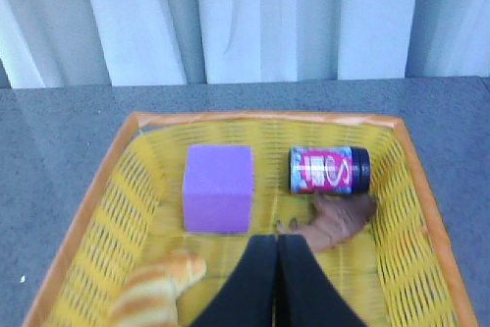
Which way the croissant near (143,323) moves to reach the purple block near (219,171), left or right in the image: right.
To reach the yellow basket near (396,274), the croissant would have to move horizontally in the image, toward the right.
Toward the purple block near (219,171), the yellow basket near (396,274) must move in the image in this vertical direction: up.
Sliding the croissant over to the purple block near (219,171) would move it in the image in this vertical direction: up.
